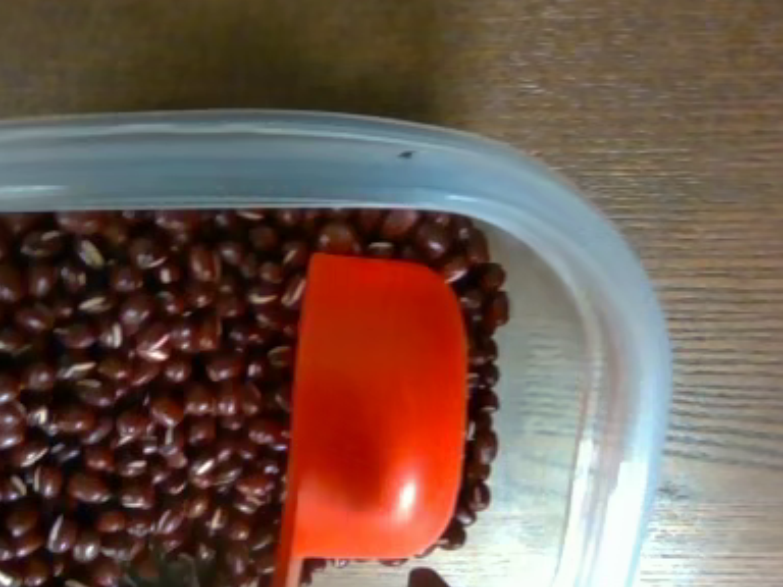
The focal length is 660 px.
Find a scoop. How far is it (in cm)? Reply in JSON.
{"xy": [376, 461], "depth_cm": 10.9}
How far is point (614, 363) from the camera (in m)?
0.100
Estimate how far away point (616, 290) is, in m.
0.094
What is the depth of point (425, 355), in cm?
11.2
